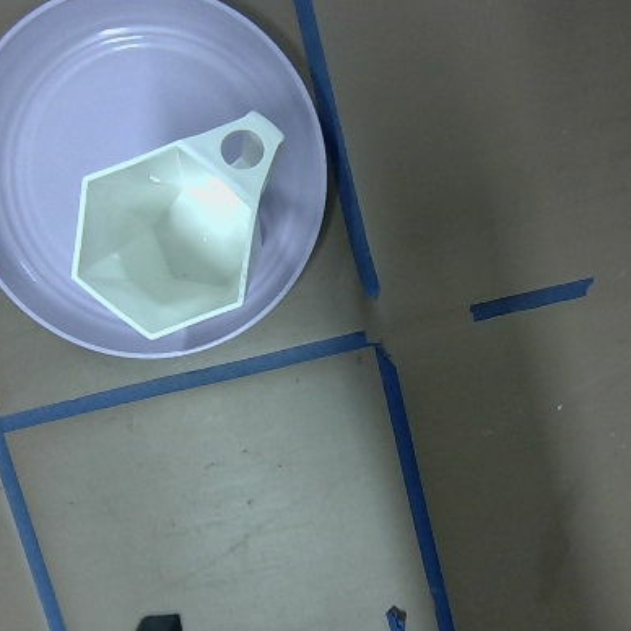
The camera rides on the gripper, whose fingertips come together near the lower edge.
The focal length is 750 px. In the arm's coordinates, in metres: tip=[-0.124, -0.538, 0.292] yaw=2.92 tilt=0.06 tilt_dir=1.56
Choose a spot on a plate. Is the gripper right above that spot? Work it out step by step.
Plate: pixel (117, 70)
Spot straight below the gripper: (373, 366)
Gap right in the image ~ -0.141 m
Gap up in the image ~ 0.170 m
Image right, in the arm's axes = (cos(yaw), sin(yaw)) = (cos(2.92), sin(2.92)) = (-0.976, 0.220)
Image up, in the arm's axes = (-sin(yaw), cos(yaw)) = (-0.220, -0.976)
Move = gap right * image right + gap up * image up = -0.141 * (-0.976, 0.220) + 0.170 * (-0.220, -0.976) = (0.100, -0.197) m
Target = tip + move = (-0.124, -0.538) + (0.100, -0.197) = (-0.024, -0.735) m
Length of the move = sqrt(0.100**2 + (-0.197)**2) = 0.221 m
Lined up (within 0.02 m)? 0.221 >= 0.02, so no
